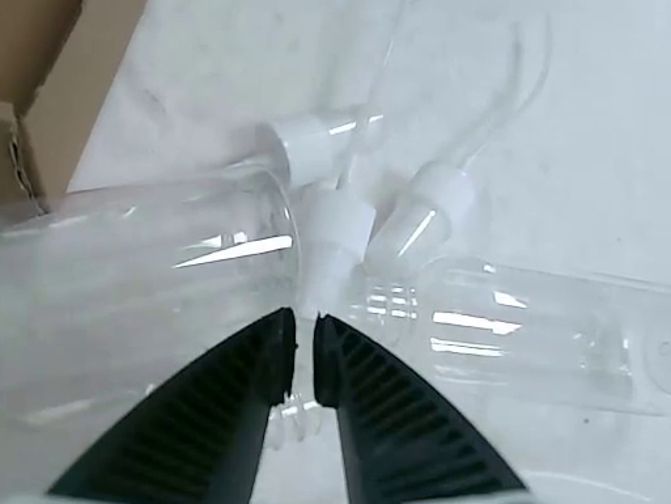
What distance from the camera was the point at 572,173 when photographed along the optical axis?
25.2 cm

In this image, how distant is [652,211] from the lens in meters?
0.256

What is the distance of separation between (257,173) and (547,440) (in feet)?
0.437

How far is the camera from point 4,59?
19.5 cm

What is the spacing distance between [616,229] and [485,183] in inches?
2.37

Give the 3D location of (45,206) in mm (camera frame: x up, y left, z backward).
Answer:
(13, 84, -170)

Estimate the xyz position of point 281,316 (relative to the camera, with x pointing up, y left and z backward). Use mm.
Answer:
(-15, 13, -139)

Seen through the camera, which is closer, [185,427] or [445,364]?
[185,427]

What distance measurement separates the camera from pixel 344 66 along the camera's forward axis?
23.9 cm

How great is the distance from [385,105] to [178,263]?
107 mm

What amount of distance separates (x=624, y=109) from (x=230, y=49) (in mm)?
183

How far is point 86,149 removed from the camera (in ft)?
0.624

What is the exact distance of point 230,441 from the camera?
3.78 inches

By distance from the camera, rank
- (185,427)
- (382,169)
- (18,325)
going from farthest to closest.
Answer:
(382,169)
(18,325)
(185,427)

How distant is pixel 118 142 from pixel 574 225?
0.176 m

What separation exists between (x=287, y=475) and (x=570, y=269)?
0.441 feet

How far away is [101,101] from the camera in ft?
0.646

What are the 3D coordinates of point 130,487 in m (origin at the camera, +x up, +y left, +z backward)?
(-0.034, 0.030, -0.084)

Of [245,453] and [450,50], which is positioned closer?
[245,453]

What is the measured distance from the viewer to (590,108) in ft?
0.896

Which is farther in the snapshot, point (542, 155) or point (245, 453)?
point (542, 155)

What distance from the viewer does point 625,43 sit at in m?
0.303

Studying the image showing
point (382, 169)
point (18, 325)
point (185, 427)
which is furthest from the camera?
point (382, 169)
